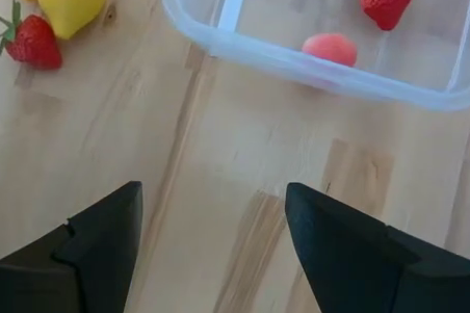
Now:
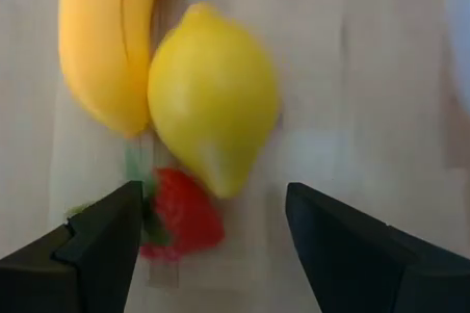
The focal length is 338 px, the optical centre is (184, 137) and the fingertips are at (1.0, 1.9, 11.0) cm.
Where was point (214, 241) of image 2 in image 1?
[56, 67]
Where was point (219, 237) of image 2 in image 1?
[59, 64]
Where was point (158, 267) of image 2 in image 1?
[22, 73]
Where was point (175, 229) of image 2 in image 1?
[27, 46]
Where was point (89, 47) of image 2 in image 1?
out of view
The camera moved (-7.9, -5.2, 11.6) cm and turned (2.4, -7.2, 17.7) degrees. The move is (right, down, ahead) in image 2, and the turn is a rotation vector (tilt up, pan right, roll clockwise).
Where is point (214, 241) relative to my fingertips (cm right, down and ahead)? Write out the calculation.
Match in image 1: (56, 67)
Lens distortion: small
Corrected for the turn = (56, 67) rotated by (-2.4, 7.2, -17.7) degrees = (90, 118)
Disparity in x = 90 - 214 = -124 px
Pixels from centre = 90 - 184 = -94 px
Depth = (focal length * move right - pixels from centre * move ahead) / disparity = (338 * (-7.9) - (-94) * 11.6) / (-124) = (-2670.2 - (-1090.4)) / (-124) = -1579.8 / (-124) = 12.7 cm
Right of the camera = (x - centre x) * depth / focal length = (214 - 184) * 12.7 / 338 = 1.1 cm
Down from the camera = (y - centre y) * depth / focal length = (241 - 137) * 12.7 / 338 = 3.9 cm
From the fingertips = (right, down, depth) - fingertips = (1.1, 3.9, 12.7) - (1.0, 1.9, 11.0) = (0.1, 2.0, 1.7) cm
Is that point where the fingertips would close? no
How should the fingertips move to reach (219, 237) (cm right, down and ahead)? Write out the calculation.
Match in image 1: (59, 64)
Lens distortion: small
Corrected for the turn = (59, 64) rotated by (-2.4, 7.2, -17.7) degrees = (92, 114)
Disparity in x = 92 - 219 = -127 px
Pixels from centre = 92 - 184 = -92 px
Depth = (focal length * move right - pixels from centre * move ahead) / disparity = (338 * (-7.9) - (-92) * 11.6) / (-127) = (-2670.2 - (-1067.2)) / (-127) = -1603 / (-127) = 12.6 cm
Right of the camera = (x - centre x) * depth / focal length = (219 - 184) * 12.6 / 338 = 1.3 cm
Down from the camera = (y - centre y) * depth / focal length = (237 - 137) * 12.6 / 338 = 3.7 cm
From the fingertips = (right, down, depth) - fingertips = (1.3, 3.7, 12.6) - (1.0, 1.9, 11.0) = (0.3, 1.8, 1.6) cm
Is that point where the fingertips would close? no
